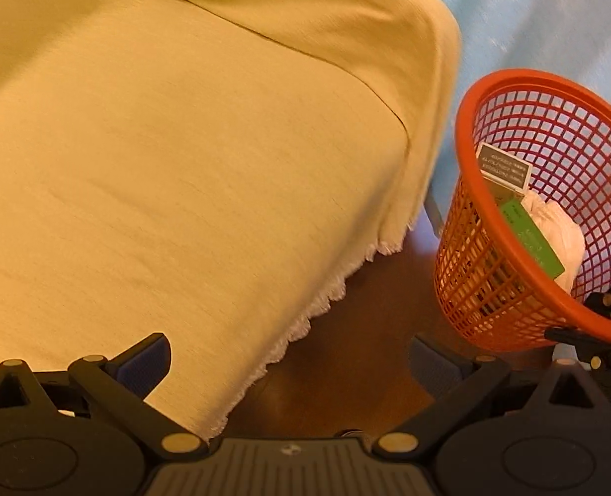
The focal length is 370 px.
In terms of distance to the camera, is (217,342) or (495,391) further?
(217,342)

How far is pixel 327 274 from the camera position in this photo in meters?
0.43

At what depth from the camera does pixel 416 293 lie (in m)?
0.77

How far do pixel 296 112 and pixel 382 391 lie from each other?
21.30 inches

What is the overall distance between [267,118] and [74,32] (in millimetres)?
389

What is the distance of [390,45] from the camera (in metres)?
0.43

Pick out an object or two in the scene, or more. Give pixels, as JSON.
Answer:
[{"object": "basket", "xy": [568, 170]}]

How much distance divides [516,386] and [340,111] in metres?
0.42

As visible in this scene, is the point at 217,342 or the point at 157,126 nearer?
the point at 217,342

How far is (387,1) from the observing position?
385 millimetres

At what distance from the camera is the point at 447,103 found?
456 millimetres

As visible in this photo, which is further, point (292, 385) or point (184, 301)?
point (292, 385)

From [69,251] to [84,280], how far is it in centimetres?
3.8

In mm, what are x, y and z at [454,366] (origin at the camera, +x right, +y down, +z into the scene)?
(43, 33, 96)

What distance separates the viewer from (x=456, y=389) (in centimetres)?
7.8

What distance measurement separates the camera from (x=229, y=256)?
1.159ft

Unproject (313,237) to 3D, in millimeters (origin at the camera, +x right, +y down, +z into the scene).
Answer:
(8, -11, 388)

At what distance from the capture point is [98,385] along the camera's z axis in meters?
0.08
